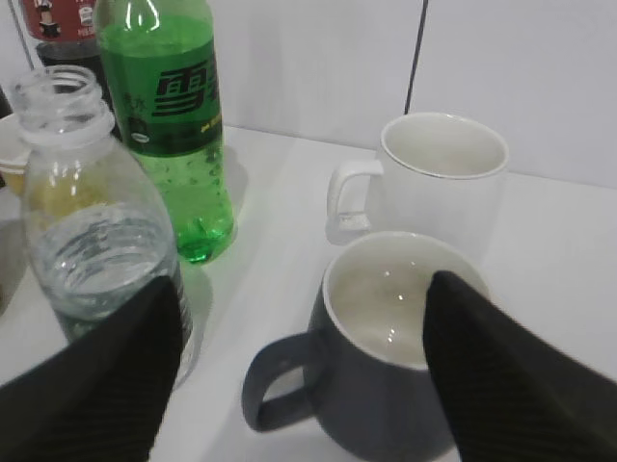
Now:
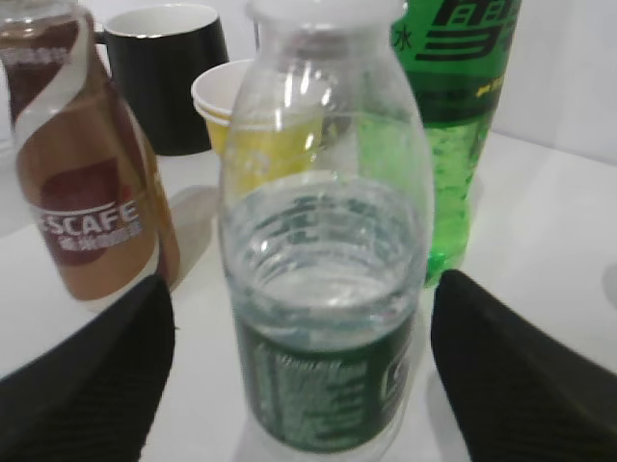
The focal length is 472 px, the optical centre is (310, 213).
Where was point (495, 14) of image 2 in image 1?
[196, 83]
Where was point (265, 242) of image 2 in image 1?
[64, 262]
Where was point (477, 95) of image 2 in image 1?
[202, 131]
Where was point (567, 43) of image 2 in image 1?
[286, 61]
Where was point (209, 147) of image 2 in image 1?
[5, 185]
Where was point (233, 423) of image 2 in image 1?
hidden
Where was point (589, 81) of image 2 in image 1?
[307, 87]
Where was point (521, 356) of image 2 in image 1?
on the gripper
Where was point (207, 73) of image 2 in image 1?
out of view
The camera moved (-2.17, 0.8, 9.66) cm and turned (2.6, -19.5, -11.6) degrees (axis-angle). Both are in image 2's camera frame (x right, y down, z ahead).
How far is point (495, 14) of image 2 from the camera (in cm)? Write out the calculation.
Same point in image 1: (196, 83)
Lens distortion: small
Without the rotation = (196, 83) rotated by (-2.6, 19.5, 11.6) degrees = (384, 104)
Parallax in x = 384 - 495 = -111 px
Pixels from centre = 384 - 310 = 74 px
Depth = (focal length * move right - pixels from centre * move ahead) / parallax = (472 * (-2.17) - 74 * 9.66) / (-111) = (-1024.24 - 714.84) / (-111) = -1739.08 / (-111) = 15.7 cm
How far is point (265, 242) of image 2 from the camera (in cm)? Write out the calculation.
Same point in image 1: (64, 262)
Lens distortion: small
Without the rotation = (64, 262) rotated by (-2.6, 19.5, 11.6) degrees = (236, 247)
Parallax in x = 236 - 265 = -29 px
Pixels from centre = 236 - 310 = -74 px
Depth = (focal length * move right - pixels from centre * move ahead) / parallax = (472 * (-2.17) - (-74) * 9.66) / (-29) = (-1024.24 - (-714.84)) / (-29) = -309.4 / (-29) = 10.7 cm
